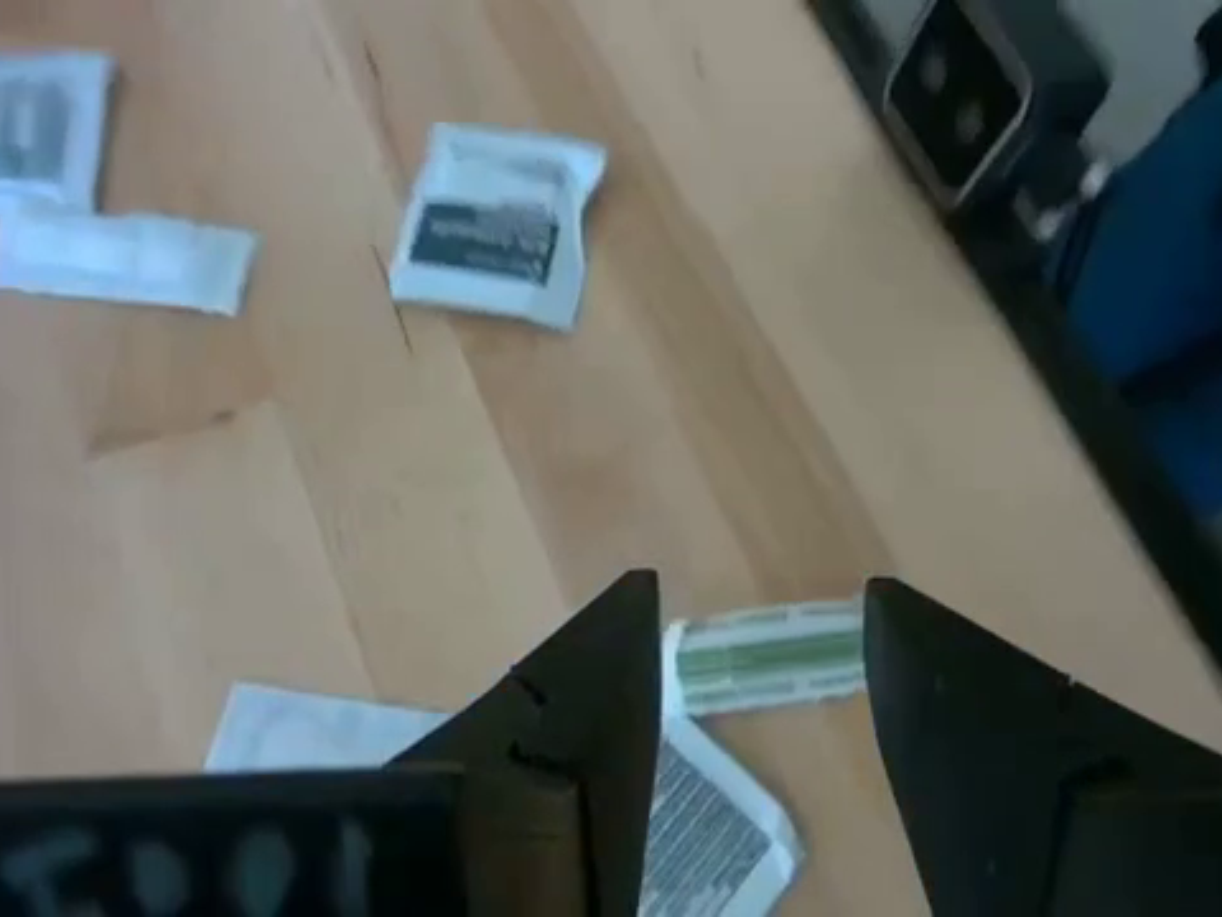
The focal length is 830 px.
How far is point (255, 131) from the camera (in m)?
0.223
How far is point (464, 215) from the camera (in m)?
0.220
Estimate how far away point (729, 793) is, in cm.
18.2
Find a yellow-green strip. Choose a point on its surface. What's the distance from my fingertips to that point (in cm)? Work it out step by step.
Where the fingertips would meet: at (773, 609), depth ≈ 11.0 cm
Yellow-green strip: at (765, 655), depth ≈ 19.2 cm
Ahead = object depth − fingertip depth = 19.2 − 11.0 = 8.2 cm
Right of the fingertips ≈ 0.6 cm
Down from the fingertips ≈ 2.5 cm
Straight-line distance = √(ahead² + right² + down²) = √(8.2² + 0.6² + 2.5²) = 8.6 cm
